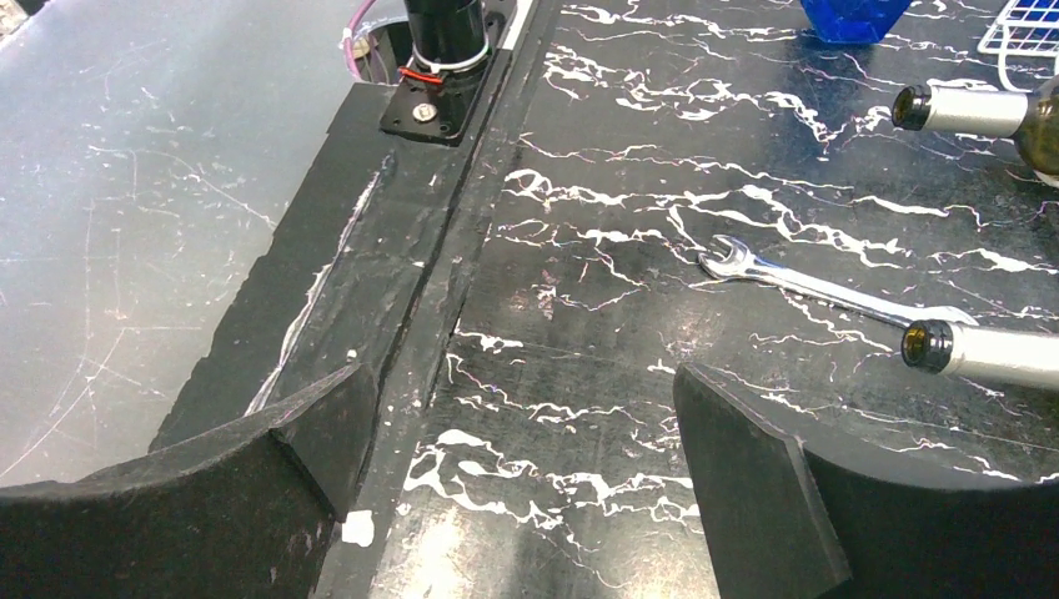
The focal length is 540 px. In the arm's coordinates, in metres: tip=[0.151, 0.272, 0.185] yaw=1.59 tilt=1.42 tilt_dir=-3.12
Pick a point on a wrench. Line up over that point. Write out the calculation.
Wrench: at (744, 267)
Going straight down, the gripper lands at: (530, 501)
Offset right in the image ~ 0.145 m
Offset up in the image ~ 0.145 m
Image right, in the arm's axes = (cos(yaw), sin(yaw)) = (cos(1.59), sin(1.59)) = (-0.019, 1.000)
Image up, in the arm's axes = (-sin(yaw), cos(yaw)) = (-1.000, -0.019)
Move = offset right * image right + offset up * image up = 0.145 * (-0.019, 1.000) + 0.145 * (-1.000, -0.019) = (-0.148, 0.142) m
Goal = tip + move = (0.151, 0.272) + (-0.148, 0.142) = (0.003, 0.414) m
Distance to move = sqrt((-0.148)**2 + 0.142**2) = 0.205 m
Lined up already (within 0.02 m)? 0.205 >= 0.02, so no
